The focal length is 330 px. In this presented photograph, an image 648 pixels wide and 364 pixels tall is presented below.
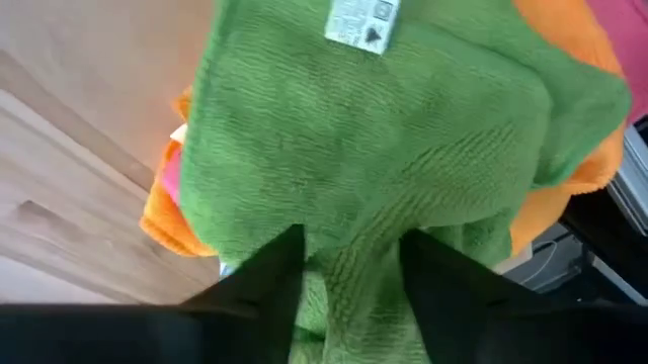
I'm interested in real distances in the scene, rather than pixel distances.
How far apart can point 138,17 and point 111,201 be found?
10.4 centimetres

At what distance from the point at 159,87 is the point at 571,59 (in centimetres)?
17.7

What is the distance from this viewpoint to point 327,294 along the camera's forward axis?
0.096 metres

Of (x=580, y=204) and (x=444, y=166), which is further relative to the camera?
(x=580, y=204)

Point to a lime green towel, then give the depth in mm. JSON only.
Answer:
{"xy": [385, 152], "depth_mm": 118}

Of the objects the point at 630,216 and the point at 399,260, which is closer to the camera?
the point at 399,260

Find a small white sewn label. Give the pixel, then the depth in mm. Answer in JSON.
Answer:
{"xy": [360, 20], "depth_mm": 111}

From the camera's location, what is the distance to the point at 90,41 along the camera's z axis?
0.136 m

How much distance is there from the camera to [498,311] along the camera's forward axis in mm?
57

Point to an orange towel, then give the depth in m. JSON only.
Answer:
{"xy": [172, 228], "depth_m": 0.159}

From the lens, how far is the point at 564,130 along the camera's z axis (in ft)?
0.455

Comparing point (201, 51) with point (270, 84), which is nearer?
point (270, 84)

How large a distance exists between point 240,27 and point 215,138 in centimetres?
3.8

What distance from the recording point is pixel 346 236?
4.19 inches

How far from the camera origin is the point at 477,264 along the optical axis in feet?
0.249

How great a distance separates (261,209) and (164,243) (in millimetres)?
77

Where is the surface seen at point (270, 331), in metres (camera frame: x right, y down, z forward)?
(-0.010, 0.027, 0.061)

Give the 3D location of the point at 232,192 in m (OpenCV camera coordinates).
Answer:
(-0.033, 0.003, 0.116)

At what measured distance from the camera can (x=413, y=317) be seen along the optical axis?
0.111 meters

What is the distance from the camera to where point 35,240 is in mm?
187
